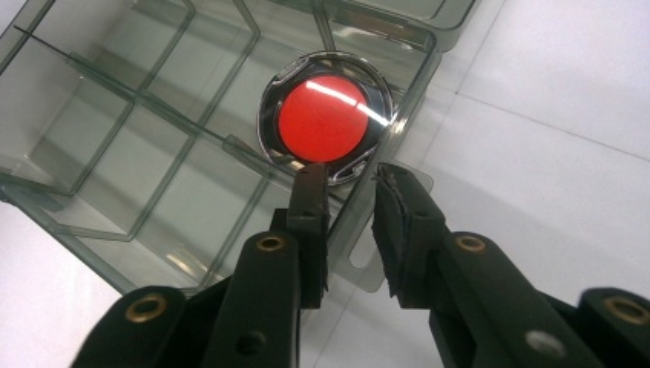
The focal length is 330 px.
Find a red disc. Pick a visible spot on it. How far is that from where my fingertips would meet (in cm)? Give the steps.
Where the fingertips would meet: pixel (350, 203), depth ≈ 11.2 cm
Red disc: pixel (324, 123), depth ≈ 14.4 cm
Ahead = object depth - fingertip depth = 14.4 - 11.2 = 3.2 cm
Right of the fingertips ≈ -0.9 cm
Down from the fingertips ≈ -3.3 cm
Distance = √(ahead² + right² + down²) = √(3.2² + (-0.9)² + (-3.3)²) = 4.7 cm
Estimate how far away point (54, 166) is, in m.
0.188
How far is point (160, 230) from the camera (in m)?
0.162
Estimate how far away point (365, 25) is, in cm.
12.3
